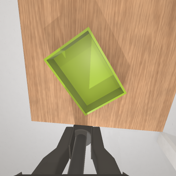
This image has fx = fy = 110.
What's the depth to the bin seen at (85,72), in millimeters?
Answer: Somewhere near 385 mm.
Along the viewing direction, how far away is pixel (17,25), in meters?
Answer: It's 1.185 m away.
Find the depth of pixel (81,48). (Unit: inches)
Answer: Around 14.2 in.
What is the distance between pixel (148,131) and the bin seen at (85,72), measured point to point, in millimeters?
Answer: It comes to 1532 mm.
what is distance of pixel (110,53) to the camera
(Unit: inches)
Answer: Roughly 14.3 in.
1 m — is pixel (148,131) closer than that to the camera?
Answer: No.
